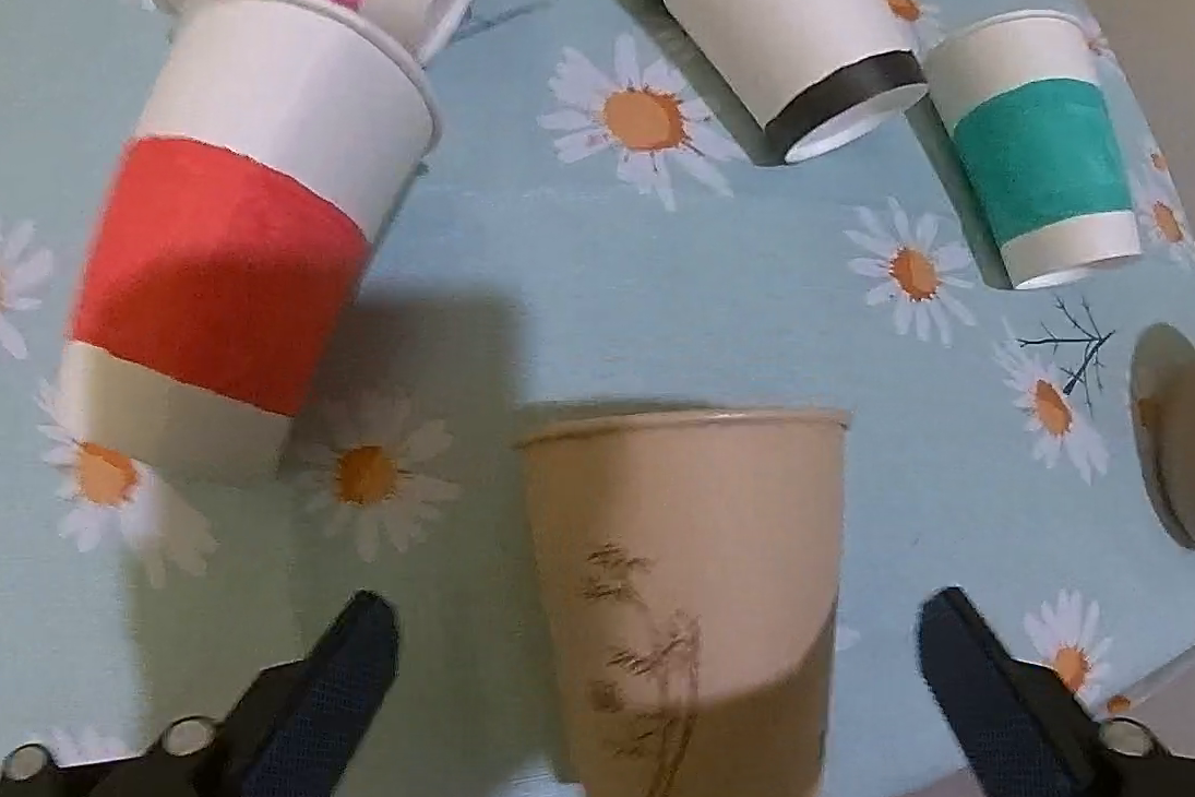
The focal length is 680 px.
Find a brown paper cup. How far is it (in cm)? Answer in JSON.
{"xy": [683, 622], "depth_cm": 10.7}
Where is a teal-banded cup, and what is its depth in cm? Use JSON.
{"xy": [1038, 147], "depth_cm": 18.9}
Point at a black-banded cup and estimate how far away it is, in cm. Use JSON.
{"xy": [781, 6], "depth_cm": 16.4}
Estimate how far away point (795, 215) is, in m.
0.21
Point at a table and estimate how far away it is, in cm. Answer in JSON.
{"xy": [486, 251], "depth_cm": 17.2}
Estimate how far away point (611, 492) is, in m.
0.11
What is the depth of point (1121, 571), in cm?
22.0
